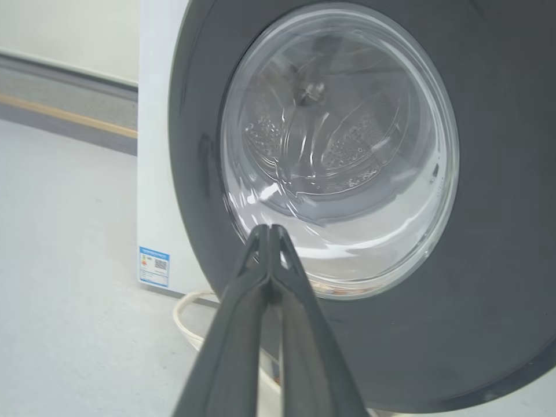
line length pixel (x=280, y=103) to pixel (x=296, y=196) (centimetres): 17.2
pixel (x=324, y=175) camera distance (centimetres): 53.8
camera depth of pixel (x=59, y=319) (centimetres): 60.8
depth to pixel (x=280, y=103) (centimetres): 48.3
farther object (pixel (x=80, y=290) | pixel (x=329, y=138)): pixel (x=80, y=290)
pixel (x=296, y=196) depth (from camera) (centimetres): 55.7
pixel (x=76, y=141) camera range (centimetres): 130.5
